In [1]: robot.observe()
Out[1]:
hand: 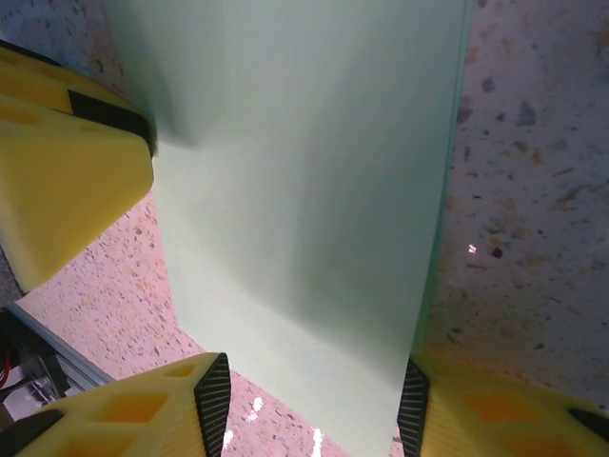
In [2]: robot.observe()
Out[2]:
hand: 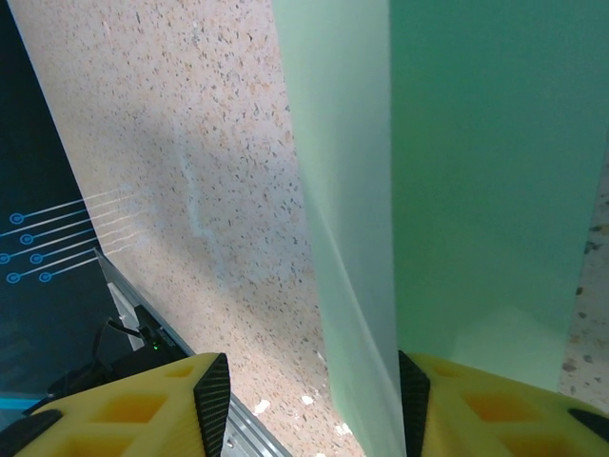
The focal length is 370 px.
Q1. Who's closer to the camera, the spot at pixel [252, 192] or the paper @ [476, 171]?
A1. the paper @ [476, 171]

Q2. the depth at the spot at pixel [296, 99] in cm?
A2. 13.5 cm

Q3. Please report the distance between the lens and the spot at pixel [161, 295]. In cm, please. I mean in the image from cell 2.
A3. 40.9 cm

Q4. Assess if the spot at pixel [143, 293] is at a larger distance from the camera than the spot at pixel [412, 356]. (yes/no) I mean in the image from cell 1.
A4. yes

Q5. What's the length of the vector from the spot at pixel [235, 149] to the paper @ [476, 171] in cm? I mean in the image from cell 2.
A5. 11.7 cm

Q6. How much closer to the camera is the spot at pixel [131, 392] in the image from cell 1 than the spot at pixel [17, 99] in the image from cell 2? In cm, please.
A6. 46.3 cm

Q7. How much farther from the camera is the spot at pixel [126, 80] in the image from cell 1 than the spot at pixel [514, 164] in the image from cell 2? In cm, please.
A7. 2.3 cm

